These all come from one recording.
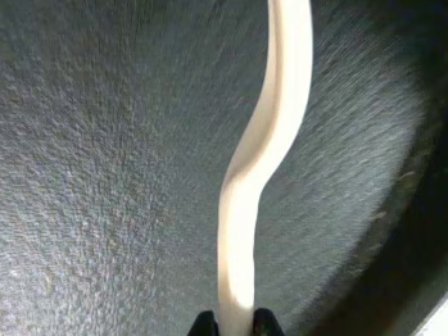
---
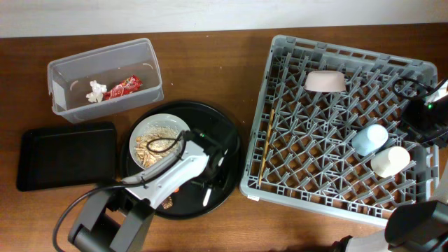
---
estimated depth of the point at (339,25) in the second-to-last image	3.6 inches
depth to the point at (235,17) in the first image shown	3.5 inches
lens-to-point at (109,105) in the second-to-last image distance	3.8 inches
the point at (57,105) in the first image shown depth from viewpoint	3.8 inches
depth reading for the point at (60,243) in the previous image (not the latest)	4.5 inches
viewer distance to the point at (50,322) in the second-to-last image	5.0 inches
